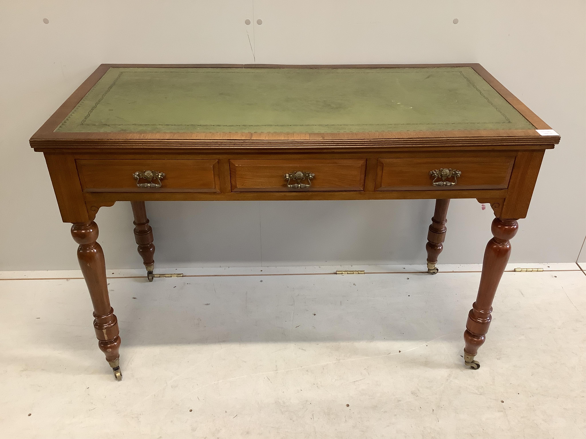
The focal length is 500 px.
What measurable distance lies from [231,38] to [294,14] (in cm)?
29

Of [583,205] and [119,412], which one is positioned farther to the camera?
[583,205]

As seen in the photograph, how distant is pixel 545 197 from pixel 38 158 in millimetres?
2533

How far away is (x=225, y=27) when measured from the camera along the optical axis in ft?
7.04

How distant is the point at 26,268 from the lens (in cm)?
269

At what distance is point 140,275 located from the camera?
2.67 metres

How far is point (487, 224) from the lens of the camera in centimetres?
265

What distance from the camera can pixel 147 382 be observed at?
205 centimetres

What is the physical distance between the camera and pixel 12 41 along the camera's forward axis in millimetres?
2125

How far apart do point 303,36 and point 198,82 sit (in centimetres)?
52

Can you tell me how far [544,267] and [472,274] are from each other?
1.37ft

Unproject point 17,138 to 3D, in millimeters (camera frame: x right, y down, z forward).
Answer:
(-1287, -380, 2318)

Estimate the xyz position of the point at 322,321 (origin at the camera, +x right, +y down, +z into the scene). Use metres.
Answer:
(0.14, 0.49, 2.37)

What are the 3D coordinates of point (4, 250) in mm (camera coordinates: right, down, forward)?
(-1529, 167, 2635)

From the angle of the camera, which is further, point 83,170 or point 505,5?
point 505,5

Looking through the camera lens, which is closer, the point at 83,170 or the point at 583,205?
the point at 83,170

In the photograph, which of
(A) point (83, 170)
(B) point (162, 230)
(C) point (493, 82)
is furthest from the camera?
(B) point (162, 230)

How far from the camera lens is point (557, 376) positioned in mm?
2088

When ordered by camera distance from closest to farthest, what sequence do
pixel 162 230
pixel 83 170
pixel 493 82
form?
pixel 83 170
pixel 493 82
pixel 162 230

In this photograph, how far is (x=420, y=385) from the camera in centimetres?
205

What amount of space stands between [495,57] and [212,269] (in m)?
1.74

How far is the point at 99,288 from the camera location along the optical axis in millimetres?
1874

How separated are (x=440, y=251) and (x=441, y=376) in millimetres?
711
